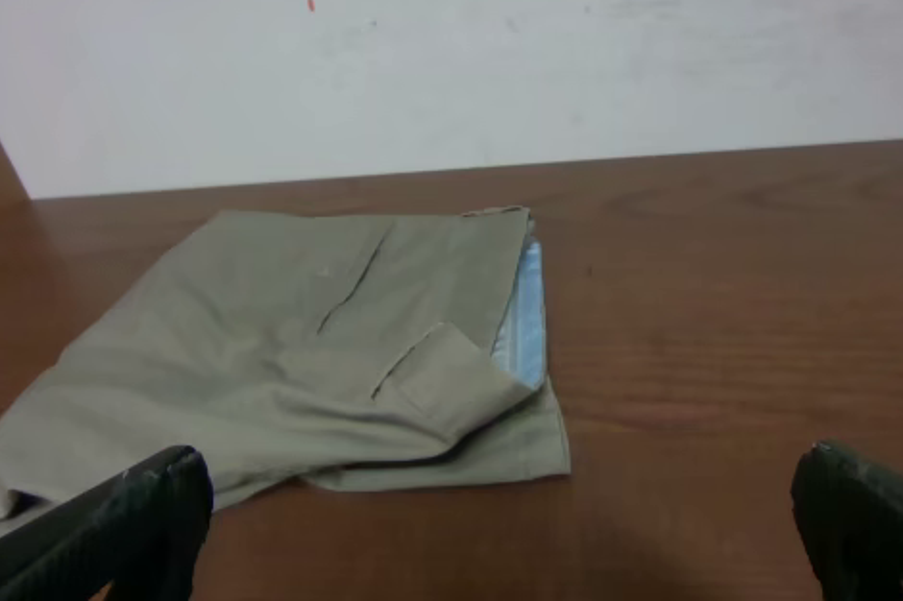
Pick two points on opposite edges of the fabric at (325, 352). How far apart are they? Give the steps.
Physical size ~ 27.9 cm
Opposite edges: (25, 393), (543, 323)
Size in pixels = sqrt((543 - 25)**2 + (393 - 323)**2) = 523 px
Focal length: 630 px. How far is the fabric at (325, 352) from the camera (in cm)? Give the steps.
Depth = focal length * physical size / size in pixels = 630 * 27.9 / 523 = 33.6 cm
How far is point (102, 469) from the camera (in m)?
0.28
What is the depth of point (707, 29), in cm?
55.1
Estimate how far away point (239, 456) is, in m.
0.27
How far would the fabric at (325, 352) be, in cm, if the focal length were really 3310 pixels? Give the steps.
Depth = focal length * physical size / size in pixels = 3310 * 27.9 / 523 = 176.6 cm
